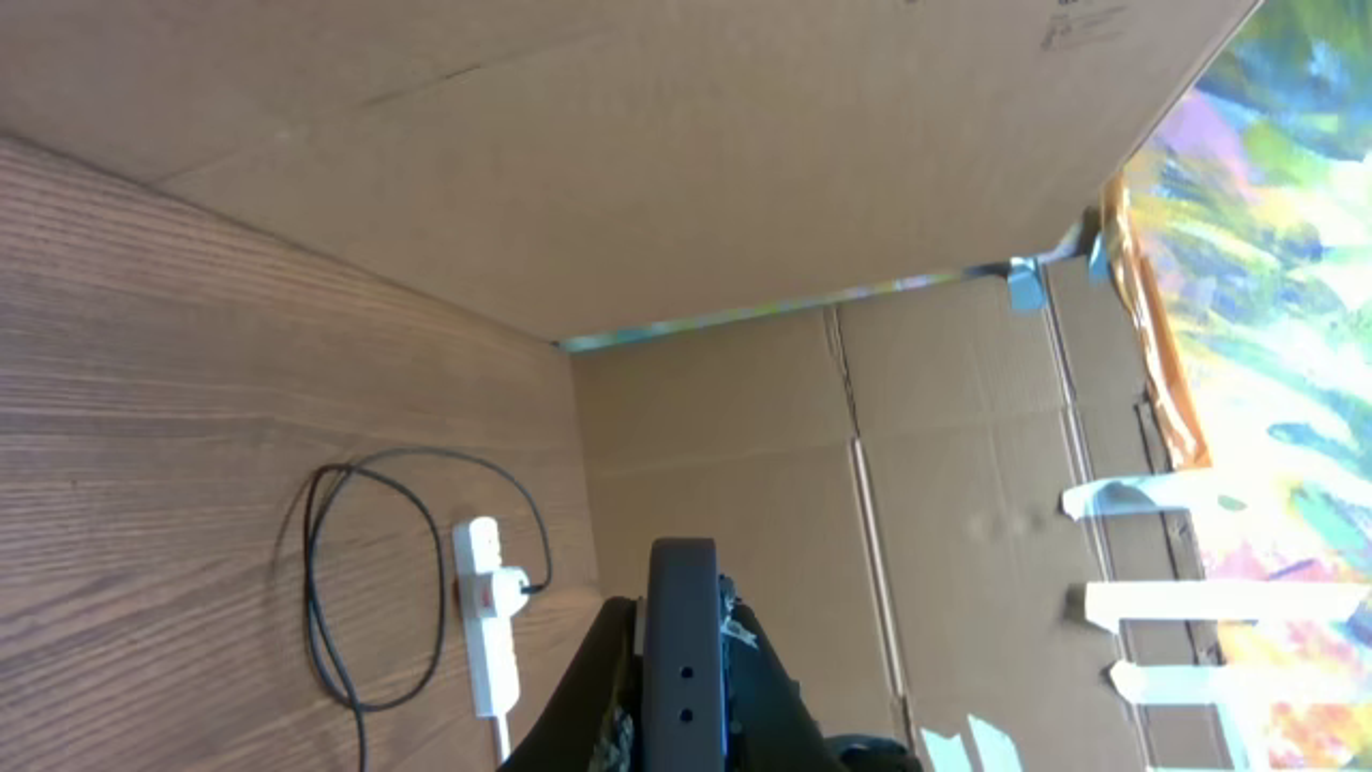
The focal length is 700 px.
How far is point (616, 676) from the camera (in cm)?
7.1
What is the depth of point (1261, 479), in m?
0.930
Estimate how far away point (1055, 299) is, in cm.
100.9
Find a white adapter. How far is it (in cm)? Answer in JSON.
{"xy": [494, 582], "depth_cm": 72.6}
